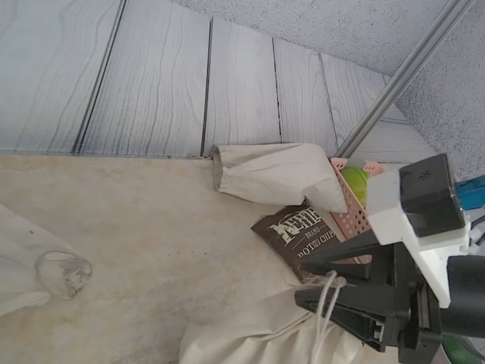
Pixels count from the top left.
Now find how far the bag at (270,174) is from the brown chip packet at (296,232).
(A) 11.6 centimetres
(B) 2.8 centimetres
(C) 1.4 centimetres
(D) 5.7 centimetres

A

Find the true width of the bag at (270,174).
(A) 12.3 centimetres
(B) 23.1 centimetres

A

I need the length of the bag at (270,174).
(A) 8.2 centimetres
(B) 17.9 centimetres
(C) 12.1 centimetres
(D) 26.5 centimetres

D

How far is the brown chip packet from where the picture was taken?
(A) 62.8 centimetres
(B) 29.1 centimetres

A

